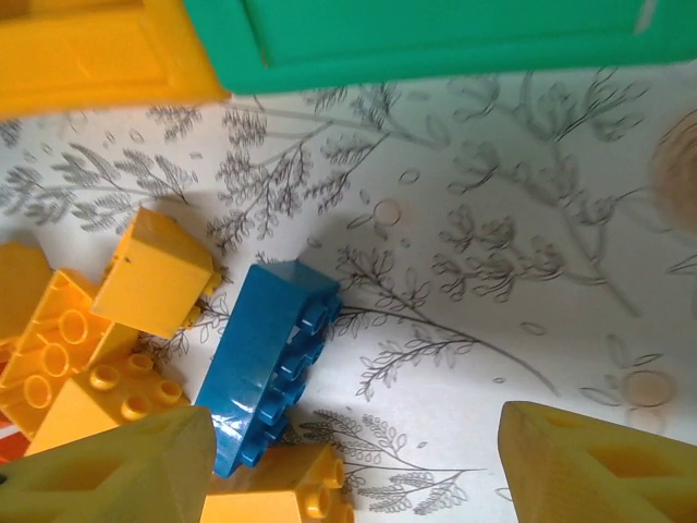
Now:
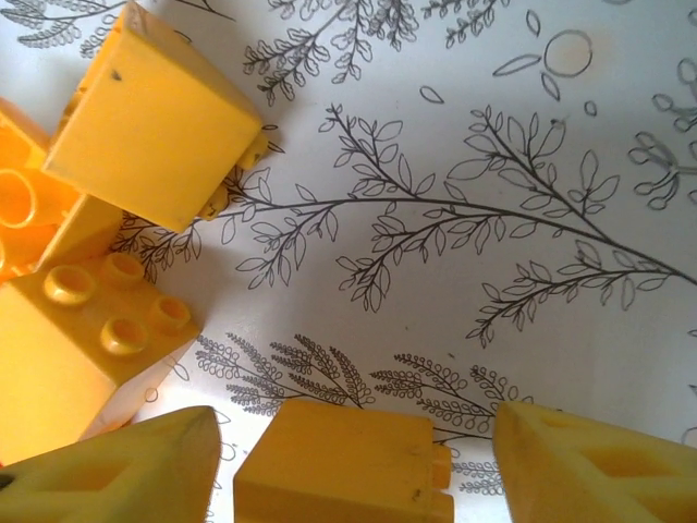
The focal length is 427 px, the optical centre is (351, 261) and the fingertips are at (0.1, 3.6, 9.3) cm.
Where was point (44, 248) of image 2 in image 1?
[90, 355]
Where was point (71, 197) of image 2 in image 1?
[106, 323]
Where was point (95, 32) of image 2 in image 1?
[123, 219]
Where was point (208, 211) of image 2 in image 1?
[187, 324]
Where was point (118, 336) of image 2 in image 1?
[132, 407]
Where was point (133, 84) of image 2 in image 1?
[137, 263]
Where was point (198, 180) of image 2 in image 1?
[177, 308]
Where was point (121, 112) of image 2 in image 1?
[131, 278]
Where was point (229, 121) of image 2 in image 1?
[192, 274]
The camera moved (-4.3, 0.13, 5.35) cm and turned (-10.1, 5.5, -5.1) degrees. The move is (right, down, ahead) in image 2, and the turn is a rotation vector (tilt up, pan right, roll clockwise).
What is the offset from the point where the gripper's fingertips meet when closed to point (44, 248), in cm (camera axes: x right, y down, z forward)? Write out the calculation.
In image 1: (90, 355)
Lens distortion: small, but the shift is too small to rely on once the turn is undone
Depth by eye ≈ 9.7 cm
Right of the camera = (x - centre x) × depth / focal length = (44 - 351) × 9.7 / 427 = -7.0 cm
Down from the camera = (y - centre y) × depth / focal length = (248 - 261) × 9.7 / 427 = -0.3 cm
Offset = (right, down, depth) - fingertips = (-7.0, -0.3, 9.7) - (0.1, 3.6, 9.3) = (-7.1, -3.9, 0.4) cm
If I closed now, would that point be between the fingertips? no
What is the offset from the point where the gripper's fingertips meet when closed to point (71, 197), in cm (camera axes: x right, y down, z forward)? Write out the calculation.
In image 1: (106, 323)
Lens distortion: small
Without the rotation = (106, 323) rotated by (10.1, -5.5, 5.1) degrees = (48, 224)
Parallax in y = 224 - 197 = 27 px
Pixels from centre = 224 - 261 = -37 px
Depth = (focal length × move down - pixels from centre × move ahead) / parallax = (427 × 0.13 - (-37) × 5.35) / 27 = (55.51 - (-197.95)) / 27 = 253.46 / 27 = 9.4 cm
Right of the camera = (x - centre x) × depth / focal length = (71 - 351) × 9.4 / 427 = -6.2 cm
Down from the camera = (y - centre y) × depth / focal length = (197 - 261) × 9.4 / 427 = -1.4 cm
Offset = (right, down, depth) - fingertips = (-6.2, -1.4, 9.4) - (0.1, 3.6, 9.3) = (-6.3, -5.0, 0.1) cm
If I closed now, would that point be between the fingertips? no
